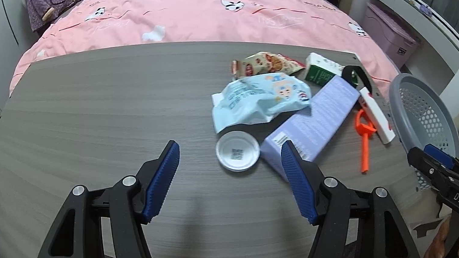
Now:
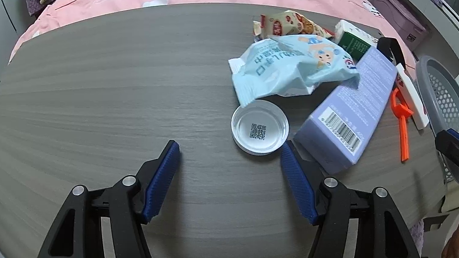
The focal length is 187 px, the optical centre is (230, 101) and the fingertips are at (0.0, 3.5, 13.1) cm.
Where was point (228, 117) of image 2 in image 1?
[211, 140]
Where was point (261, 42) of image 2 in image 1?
[235, 82]
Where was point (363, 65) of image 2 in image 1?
[321, 95]
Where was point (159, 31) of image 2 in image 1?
[158, 69]
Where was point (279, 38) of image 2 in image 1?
[248, 78]
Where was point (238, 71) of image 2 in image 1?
[218, 104]
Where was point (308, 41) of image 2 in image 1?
[273, 79]
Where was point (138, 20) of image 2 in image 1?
[139, 56]
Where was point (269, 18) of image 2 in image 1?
[242, 62]
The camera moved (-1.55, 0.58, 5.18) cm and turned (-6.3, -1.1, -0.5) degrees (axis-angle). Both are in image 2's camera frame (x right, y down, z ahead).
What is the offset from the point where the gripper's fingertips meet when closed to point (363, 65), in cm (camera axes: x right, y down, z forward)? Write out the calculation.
Match in image 1: (321, 95)
Lens distortion: too large to triangulate
Depth ~ 14.0 cm
Right of the camera ~ 12.5 cm
Down from the camera ~ -3.4 cm
From the fingertips = (right, down, depth) - fingertips = (12.5, -3.4, 14.0) - (0.0, 3.5, 13.1) = (12.5, -6.9, 0.9) cm
Would closing now pinch that exact spot? no
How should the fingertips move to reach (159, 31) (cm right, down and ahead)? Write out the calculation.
Match in image 1: (158, 69)
Lens distortion: too large to triangulate
Depth ~ 19.5 cm
Right of the camera ~ -8.2 cm
Down from the camera ~ -8.1 cm
From the fingertips = (right, down, depth) - fingertips = (-8.2, -8.1, 19.5) - (0.0, 3.5, 13.1) = (-8.2, -11.6, 6.4) cm
Would closing now pinch that exact spot? no
